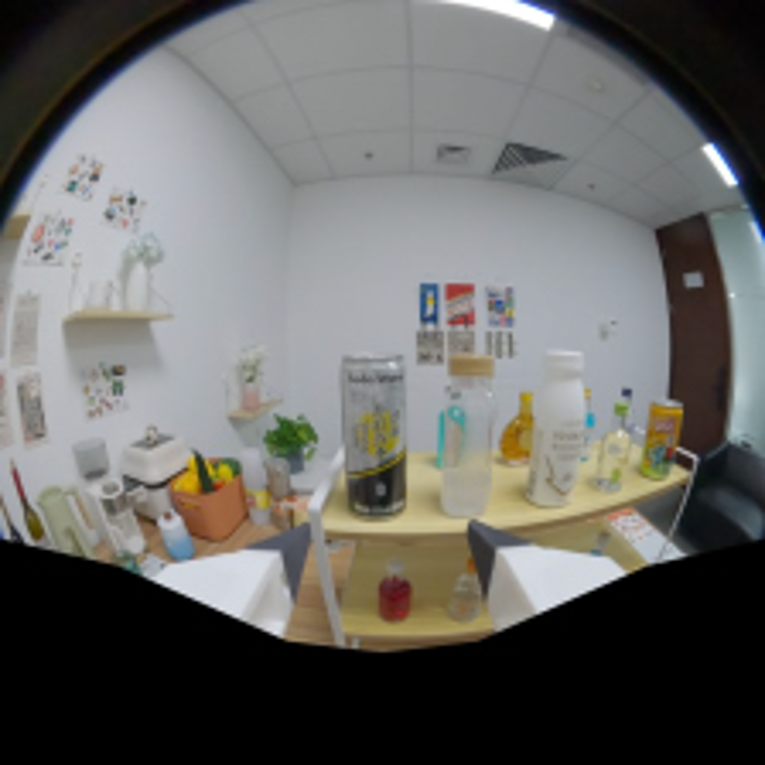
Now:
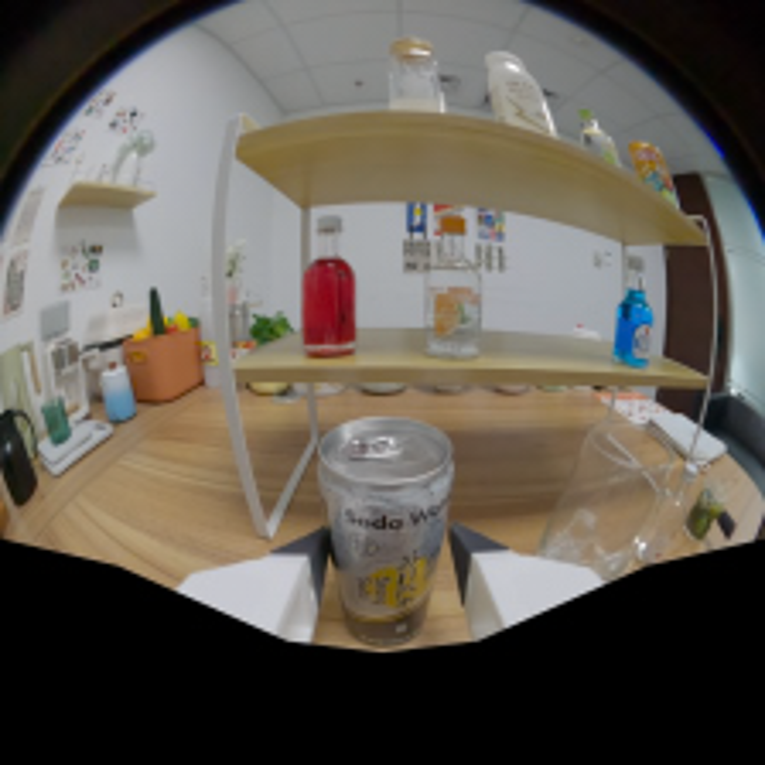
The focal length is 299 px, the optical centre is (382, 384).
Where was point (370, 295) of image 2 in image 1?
hidden
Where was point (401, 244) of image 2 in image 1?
[414, 335]
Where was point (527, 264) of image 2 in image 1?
[536, 347]
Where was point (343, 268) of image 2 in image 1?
[403, 587]
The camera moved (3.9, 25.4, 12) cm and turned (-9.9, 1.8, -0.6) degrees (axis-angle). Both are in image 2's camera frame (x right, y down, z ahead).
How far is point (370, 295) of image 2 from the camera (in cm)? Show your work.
Same point in image 1: hidden, so can't triangulate
Estimated depth ≈ 193.7 cm
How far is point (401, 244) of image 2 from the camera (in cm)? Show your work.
Same point in image 1: (414, 335)
Lens distortion: too large to triangulate
Estimated depth ≈ 182.4 cm
